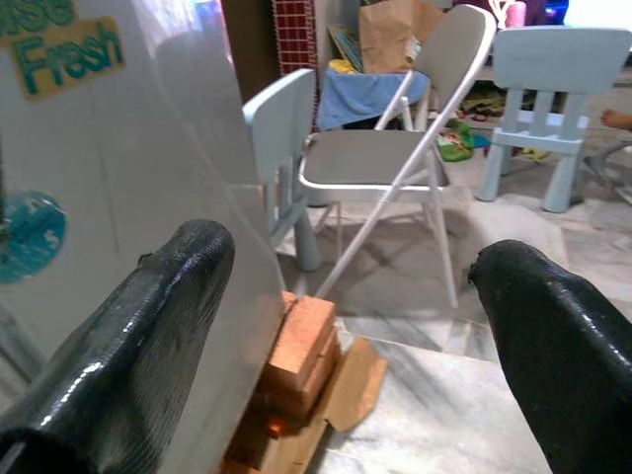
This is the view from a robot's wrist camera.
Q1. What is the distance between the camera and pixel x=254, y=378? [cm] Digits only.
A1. 73.1

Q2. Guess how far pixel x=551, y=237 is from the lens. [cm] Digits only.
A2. 128.5

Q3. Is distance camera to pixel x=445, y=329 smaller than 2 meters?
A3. Yep.

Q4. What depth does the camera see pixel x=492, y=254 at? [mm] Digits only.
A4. 97

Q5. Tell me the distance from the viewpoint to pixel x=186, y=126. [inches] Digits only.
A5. 19.8

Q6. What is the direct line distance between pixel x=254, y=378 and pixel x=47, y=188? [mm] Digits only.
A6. 519

